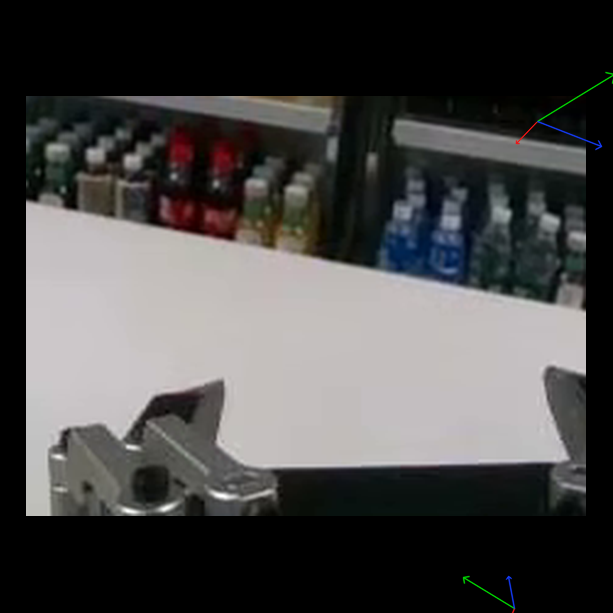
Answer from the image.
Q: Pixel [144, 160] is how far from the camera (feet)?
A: 4.6
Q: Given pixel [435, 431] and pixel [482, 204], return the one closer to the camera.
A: pixel [435, 431]
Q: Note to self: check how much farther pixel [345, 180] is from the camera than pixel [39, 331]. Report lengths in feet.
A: 2.5
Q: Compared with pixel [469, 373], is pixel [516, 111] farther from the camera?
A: yes
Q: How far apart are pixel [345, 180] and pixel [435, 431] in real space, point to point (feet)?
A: 2.7
